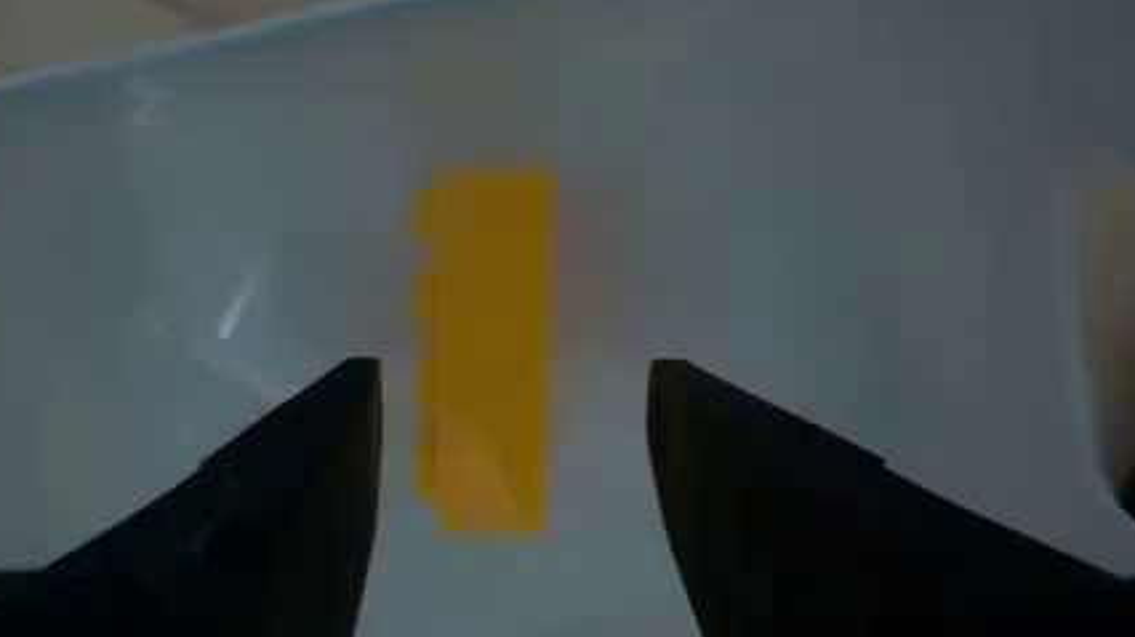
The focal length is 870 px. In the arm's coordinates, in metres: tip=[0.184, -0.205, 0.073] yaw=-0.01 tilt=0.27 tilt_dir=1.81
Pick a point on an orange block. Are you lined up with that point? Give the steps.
Orange block: pixel (486, 350)
Going straight down, the gripper lands at: (518, 331)
Offset right in the image ≈ -0.006 m
Offset up in the image ≈ -0.004 m
Image right, in the arm's axes = (cos(yaw), sin(yaw)) = (cos(-0.01), sin(-0.01)) = (1.000, -0.010)
Image up, in the arm's axes = (-sin(yaw), cos(yaw)) = (0.010, 1.000)
Move = offset right * image right + offset up * image up = -0.006 * (1.000, -0.010) + (-0.004) * (0.010, 1.000) = (-0.006, -0.004) m
Target = tip + move = (0.184, -0.205) + (-0.006, -0.004) = (0.178, -0.209) m
Distance to move = sqrt((-0.006)^2 + (-0.004)^2) = 0.007 m
Lined up (within 0.02 m)? 0.007 < 0.02, so yes
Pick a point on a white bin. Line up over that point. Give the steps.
White bin: pixel (856, 139)
Going straight down, the gripper lands at: (518, 331)
Offset right in the image ≈ 0.069 m
Offset up in the image ≈ 0.033 m
Image right, in the arm's axes = (cos(yaw), sin(yaw)) = (cos(-0.01), sin(-0.01)) = (1.000, -0.010)
Image up, in the arm's axes = (-sin(yaw), cos(yaw)) = (0.010, 1.000)
Move = offset right * image right + offset up * image up = 0.069 * (1.000, -0.010) + 0.033 * (0.010, 1.000) = (0.069, 0.032) m
Target = tip + move = (0.184, -0.205) + (0.069, 0.032) = (0.253, -0.173) m
Distance to move = sqrt(0.069^2 + 0.032^2) = 0.076 m
Lined up to begin with (within 0.02 m)? 0.076 >= 0.02, so no
